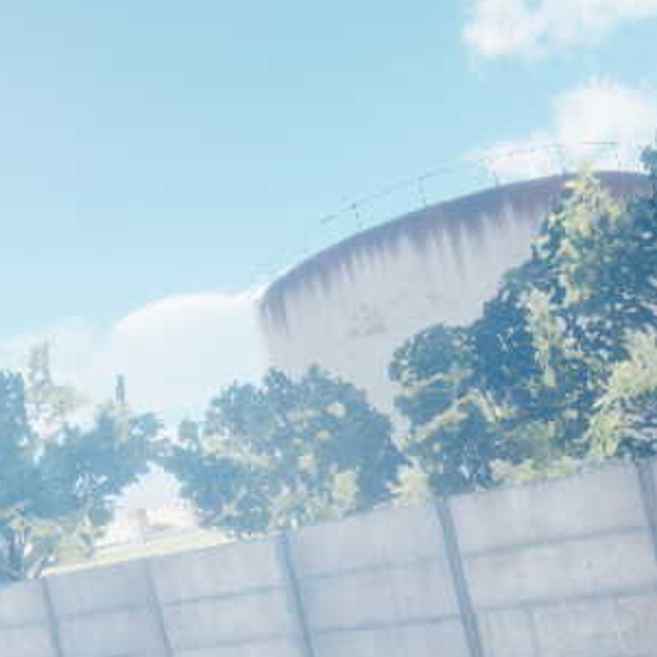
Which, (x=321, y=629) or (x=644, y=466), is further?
(x=321, y=629)

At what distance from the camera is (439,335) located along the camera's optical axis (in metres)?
13.3

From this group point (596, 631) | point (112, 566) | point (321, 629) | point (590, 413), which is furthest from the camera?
point (590, 413)

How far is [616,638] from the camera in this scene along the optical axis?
985cm

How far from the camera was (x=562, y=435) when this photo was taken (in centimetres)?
1449

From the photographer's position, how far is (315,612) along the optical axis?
11485 millimetres

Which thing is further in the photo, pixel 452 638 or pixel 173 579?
pixel 173 579

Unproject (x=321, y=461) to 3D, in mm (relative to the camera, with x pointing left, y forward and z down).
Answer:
(213, 18427, 3681)

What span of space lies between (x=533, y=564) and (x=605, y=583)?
3.33ft

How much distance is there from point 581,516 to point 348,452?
6558mm

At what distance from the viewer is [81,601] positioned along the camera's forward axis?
522 inches

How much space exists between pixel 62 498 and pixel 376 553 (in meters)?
8.31

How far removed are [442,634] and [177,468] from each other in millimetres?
12012

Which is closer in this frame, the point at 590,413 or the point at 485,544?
the point at 485,544

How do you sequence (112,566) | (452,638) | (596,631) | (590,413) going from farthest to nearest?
1. (590,413)
2. (112,566)
3. (452,638)
4. (596,631)

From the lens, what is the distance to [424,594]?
10888mm

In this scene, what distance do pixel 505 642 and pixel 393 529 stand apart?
245 centimetres

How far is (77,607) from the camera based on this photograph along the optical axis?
13.3 metres

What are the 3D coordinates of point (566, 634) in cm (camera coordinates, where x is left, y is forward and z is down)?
(-356, 1008, 462)

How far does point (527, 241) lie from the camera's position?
7615cm

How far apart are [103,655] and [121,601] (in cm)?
128

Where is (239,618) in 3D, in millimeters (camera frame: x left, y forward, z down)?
(1628, 11813, 5300)

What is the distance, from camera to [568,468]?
1504cm
